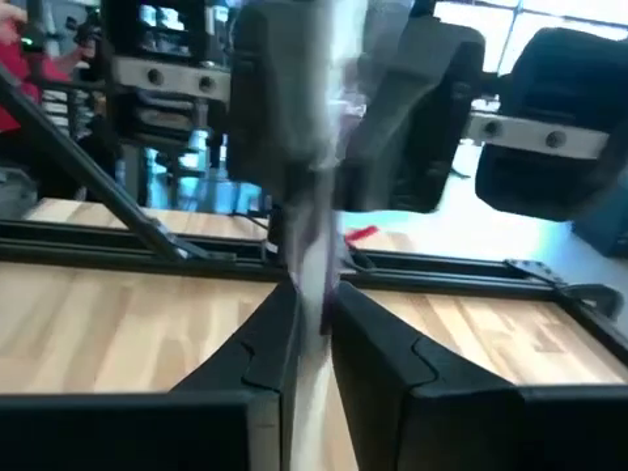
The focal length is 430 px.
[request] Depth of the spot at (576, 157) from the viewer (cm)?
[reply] Roughly 15.2 centimetres from the viewpoint.
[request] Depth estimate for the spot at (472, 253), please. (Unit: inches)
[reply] Approximately 25.2 inches.
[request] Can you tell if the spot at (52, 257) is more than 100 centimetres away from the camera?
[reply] No
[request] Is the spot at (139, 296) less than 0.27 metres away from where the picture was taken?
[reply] No
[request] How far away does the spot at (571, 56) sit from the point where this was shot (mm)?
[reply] Maybe 141 millimetres.
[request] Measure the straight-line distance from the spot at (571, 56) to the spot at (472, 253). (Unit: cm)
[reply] About 52.6 centimetres apart.
